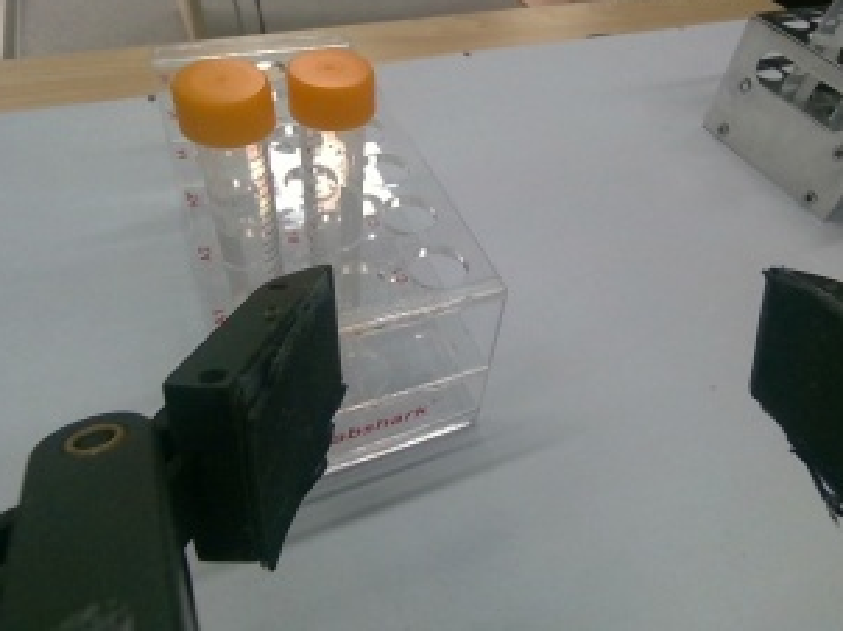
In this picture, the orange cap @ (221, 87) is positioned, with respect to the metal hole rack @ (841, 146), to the left.
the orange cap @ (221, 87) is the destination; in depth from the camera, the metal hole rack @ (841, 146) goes closer
